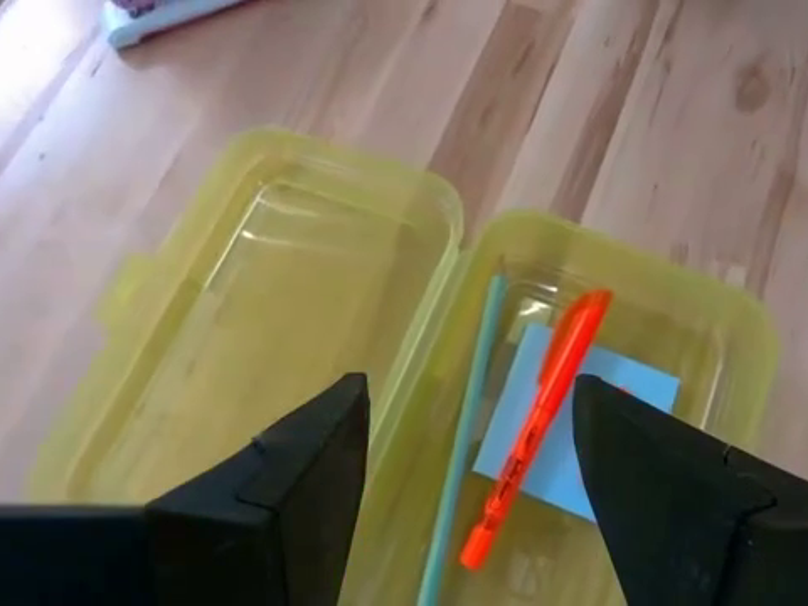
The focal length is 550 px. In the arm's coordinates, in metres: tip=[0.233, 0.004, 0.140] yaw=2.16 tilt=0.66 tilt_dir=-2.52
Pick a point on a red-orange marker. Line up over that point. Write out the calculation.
Red-orange marker: pixel (574, 334)
Spot straight below the gripper: (463, 451)
Error right in the image ≈ 0.054 m
Error up in the image ≈ 0.053 m
Image right, in the arm's axes = (cos(yaw), sin(yaw)) = (cos(2.16), sin(2.16)) = (-0.556, 0.831)
Image up, in the arm's axes = (-sin(yaw), cos(yaw)) = (-0.831, -0.556)
Move = error right · image right + error up · image up = 0.054 · (-0.556, 0.831) + 0.053 · (-0.831, -0.556) = (-0.074, 0.015) m
Goal = tip + move = (0.233, 0.004) + (-0.074, 0.015) = (0.159, 0.019) m
Length of the move = √((-0.074)² + 0.015²) = 0.076 m
Lined up already (within 0.02 m)? 0.076 ≥ 0.02, so no
